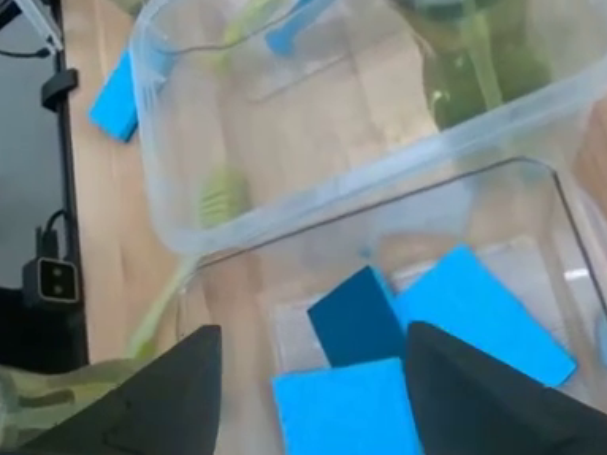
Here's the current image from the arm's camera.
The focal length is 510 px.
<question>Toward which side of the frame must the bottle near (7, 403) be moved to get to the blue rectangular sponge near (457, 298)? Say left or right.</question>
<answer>right</answer>
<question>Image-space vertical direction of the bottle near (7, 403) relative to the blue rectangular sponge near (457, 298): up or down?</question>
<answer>down</answer>
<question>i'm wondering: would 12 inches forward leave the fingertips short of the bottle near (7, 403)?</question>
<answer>no</answer>
